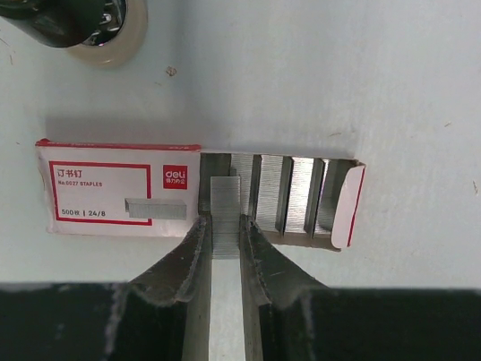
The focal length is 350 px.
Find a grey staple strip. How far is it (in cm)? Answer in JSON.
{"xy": [224, 188], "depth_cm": 14.9}
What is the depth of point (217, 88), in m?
0.144
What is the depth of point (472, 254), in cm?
16.2
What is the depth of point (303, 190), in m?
0.148
